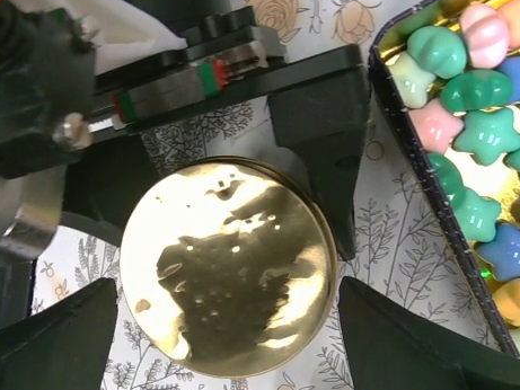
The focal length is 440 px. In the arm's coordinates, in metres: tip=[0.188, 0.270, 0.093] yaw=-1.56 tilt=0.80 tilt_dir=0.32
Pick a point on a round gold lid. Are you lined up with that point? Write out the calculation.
Round gold lid: pixel (229, 254)
Spot straight below the gripper: (238, 280)
Offset right in the image ≈ -0.003 m
Offset up in the image ≈ 0.009 m
Image right, in the arm's axes = (cos(yaw), sin(yaw)) = (cos(-1.56), sin(-1.56)) = (0.011, -1.000)
Image up, in the arm's axes = (-sin(yaw), cos(yaw)) = (1.000, 0.011)
Move = offset right * image right + offset up * image up = -0.003 * (0.011, -1.000) + 0.009 * (1.000, 0.011) = (0.009, 0.003) m
Target = tip + move = (0.188, 0.270) + (0.009, 0.003) = (0.197, 0.273) m
Distance to move = sqrt(0.009^2 + 0.003^2) = 0.009 m
Lined up (within 0.02 m)? 0.009 < 0.02, so yes
